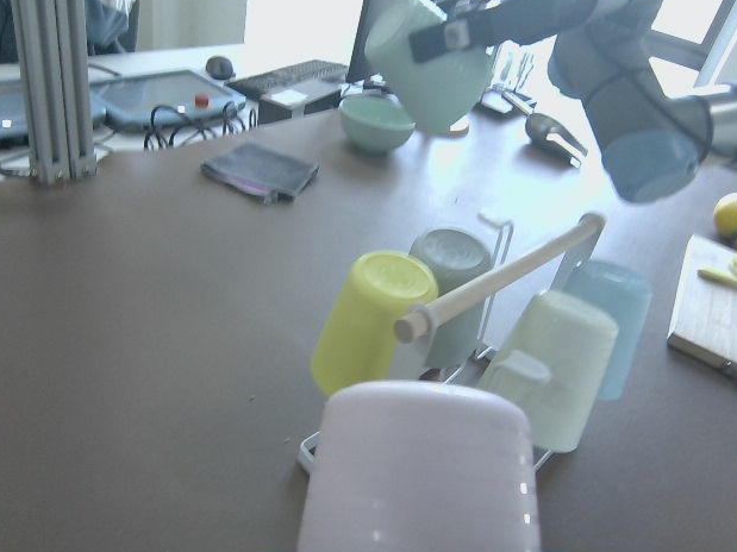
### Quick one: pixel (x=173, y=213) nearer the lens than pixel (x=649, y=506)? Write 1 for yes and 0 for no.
0

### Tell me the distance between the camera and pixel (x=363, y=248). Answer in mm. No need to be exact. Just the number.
652

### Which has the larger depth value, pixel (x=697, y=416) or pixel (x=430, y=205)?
pixel (x=430, y=205)

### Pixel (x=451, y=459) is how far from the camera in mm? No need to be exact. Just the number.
123

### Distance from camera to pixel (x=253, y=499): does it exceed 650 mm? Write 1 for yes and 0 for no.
0

